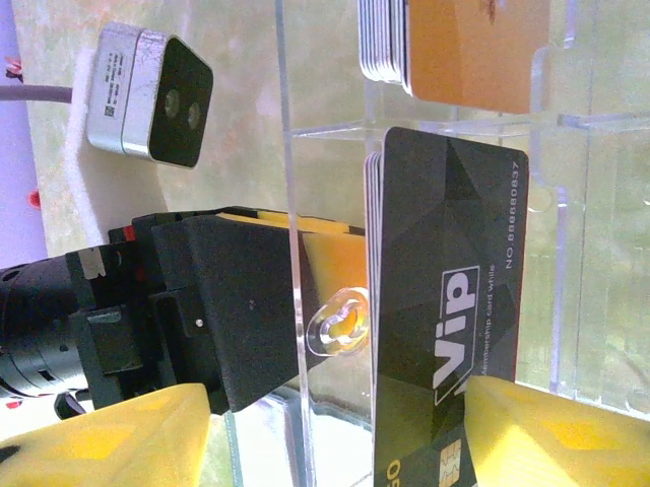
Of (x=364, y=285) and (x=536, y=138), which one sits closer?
(x=364, y=285)

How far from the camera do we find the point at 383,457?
7.9 centimetres

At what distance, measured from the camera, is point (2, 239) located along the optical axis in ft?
1.796

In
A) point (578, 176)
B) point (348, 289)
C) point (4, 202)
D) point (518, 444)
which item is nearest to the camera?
point (518, 444)

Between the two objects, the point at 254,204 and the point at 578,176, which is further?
the point at 254,204

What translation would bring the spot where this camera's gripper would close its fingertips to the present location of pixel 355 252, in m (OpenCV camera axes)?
(0.006, -0.034, 0.023)

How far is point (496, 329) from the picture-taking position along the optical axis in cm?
9.6

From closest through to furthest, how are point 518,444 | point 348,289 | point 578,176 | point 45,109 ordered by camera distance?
point 518,444 < point 348,289 < point 578,176 < point 45,109

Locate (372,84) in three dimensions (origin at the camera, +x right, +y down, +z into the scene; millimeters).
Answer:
(21, -74, 184)

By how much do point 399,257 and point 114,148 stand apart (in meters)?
0.108

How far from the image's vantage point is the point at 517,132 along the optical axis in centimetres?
14.7

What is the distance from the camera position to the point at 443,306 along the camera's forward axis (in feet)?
0.275

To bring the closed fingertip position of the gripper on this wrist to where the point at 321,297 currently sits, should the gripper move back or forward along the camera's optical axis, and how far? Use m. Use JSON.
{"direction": "forward", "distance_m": 0.018}

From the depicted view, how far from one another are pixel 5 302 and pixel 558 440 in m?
0.173

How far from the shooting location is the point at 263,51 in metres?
0.225

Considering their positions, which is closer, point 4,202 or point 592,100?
point 592,100

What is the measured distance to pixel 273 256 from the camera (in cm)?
11.2

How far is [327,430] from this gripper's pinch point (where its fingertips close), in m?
0.153

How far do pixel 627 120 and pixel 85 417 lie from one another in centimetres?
16.8

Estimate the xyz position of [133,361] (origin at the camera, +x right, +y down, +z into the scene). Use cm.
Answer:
(-5.4, 3.3, 11.0)

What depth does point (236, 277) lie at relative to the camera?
0.112m

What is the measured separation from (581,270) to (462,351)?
3.17 inches

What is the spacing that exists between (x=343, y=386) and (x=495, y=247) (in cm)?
15.4

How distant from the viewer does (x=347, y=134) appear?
0.197 m

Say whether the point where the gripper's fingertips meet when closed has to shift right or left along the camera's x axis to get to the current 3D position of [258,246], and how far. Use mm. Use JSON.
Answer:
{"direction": "left", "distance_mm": 21}

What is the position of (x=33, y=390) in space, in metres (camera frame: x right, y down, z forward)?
(-0.112, 0.055, 0.148)
